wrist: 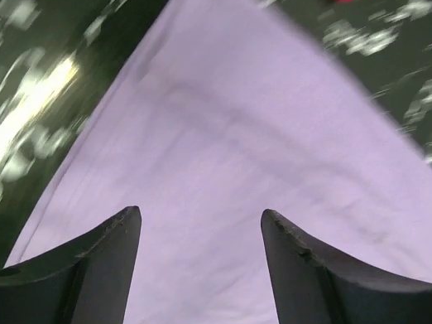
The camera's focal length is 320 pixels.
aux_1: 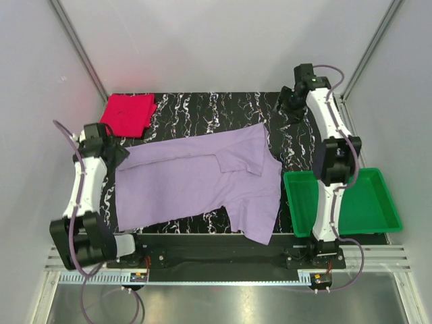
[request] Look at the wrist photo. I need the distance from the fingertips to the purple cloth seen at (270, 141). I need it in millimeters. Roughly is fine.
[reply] 153
